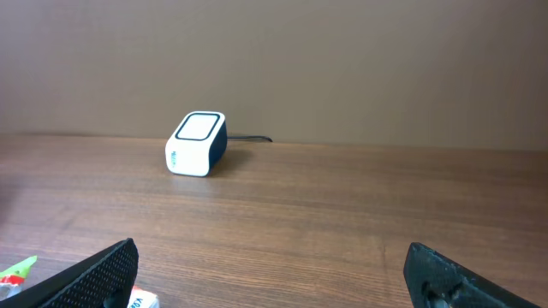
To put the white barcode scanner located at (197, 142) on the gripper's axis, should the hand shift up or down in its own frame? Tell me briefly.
Go down.
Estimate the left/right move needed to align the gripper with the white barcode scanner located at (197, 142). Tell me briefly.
Should be 5.4 in left.
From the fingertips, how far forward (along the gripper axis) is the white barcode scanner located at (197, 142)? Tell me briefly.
I'd say 15.4 in.
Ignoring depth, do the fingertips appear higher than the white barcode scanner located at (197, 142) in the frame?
No.
